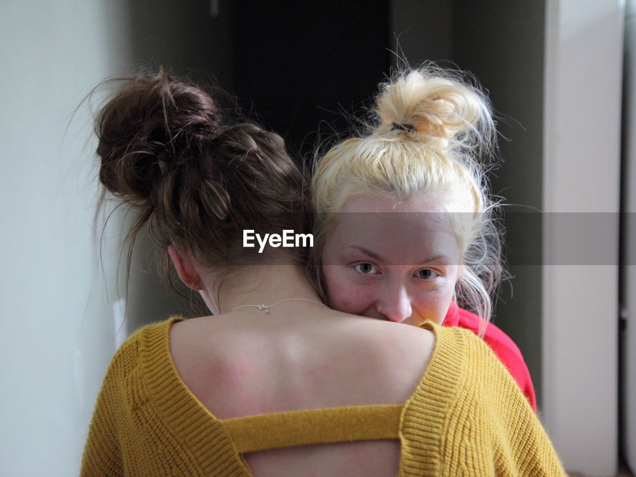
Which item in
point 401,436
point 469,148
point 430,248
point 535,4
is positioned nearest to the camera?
point 401,436

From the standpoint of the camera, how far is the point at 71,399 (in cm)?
104

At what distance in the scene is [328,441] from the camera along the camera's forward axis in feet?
1.82

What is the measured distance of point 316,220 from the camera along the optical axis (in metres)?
0.87

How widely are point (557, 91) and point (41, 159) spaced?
3.13 feet

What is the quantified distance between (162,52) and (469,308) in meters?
1.01

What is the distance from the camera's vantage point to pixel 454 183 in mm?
861

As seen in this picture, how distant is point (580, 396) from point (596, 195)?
428mm

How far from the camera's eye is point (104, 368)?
1.18m

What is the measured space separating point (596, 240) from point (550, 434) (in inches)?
17.3

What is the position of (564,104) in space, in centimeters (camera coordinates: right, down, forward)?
(49, -27, 113)

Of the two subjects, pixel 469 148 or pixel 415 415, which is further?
pixel 469 148

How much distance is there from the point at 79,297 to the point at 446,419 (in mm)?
765

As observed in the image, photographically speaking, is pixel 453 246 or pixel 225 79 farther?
pixel 225 79

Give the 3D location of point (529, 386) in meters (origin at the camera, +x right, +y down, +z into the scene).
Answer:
(0.38, 0.26, 1.02)

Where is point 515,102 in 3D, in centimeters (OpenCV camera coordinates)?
(47, -33, 136)

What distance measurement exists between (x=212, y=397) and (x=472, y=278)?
24.7 inches

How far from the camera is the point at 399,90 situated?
921 millimetres

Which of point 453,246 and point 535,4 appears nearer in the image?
point 453,246

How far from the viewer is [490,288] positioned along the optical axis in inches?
43.5

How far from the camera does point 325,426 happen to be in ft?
1.82

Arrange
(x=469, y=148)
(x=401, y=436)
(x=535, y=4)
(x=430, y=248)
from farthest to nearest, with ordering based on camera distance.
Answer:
(x=535, y=4) → (x=469, y=148) → (x=430, y=248) → (x=401, y=436)

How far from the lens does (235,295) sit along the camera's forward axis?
735mm
